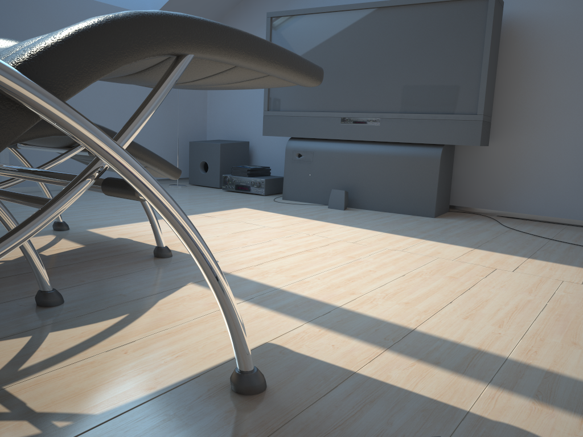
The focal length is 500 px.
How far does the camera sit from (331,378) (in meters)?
1.10

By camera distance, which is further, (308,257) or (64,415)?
(308,257)

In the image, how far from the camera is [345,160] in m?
3.71

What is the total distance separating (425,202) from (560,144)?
0.96 meters

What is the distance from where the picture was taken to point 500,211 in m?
3.61

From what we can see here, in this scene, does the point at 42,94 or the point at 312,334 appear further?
the point at 312,334

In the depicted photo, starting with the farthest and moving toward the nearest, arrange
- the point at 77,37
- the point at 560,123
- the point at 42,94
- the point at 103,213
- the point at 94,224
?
the point at 560,123 → the point at 103,213 → the point at 94,224 → the point at 77,37 → the point at 42,94

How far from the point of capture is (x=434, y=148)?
11.2ft

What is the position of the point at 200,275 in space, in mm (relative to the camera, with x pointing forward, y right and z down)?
(1824, -330, 207)

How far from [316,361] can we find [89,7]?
3839 mm

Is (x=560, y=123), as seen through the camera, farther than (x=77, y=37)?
Yes

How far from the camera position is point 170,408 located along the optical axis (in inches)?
37.3

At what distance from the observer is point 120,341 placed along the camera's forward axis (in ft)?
4.05

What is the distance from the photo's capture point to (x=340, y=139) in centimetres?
380

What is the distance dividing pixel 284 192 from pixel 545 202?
1.87 metres

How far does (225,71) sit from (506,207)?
9.83ft

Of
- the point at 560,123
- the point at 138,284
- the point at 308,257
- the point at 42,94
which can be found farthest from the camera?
the point at 560,123

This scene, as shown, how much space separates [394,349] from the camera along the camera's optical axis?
1.26m

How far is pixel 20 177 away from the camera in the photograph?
0.99 m

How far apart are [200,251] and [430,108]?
2872 mm

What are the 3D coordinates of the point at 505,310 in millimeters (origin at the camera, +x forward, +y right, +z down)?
(1586, 673, 291)

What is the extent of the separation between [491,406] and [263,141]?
4003mm

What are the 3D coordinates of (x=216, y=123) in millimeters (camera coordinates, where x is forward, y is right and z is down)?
(5121, -759, -962)
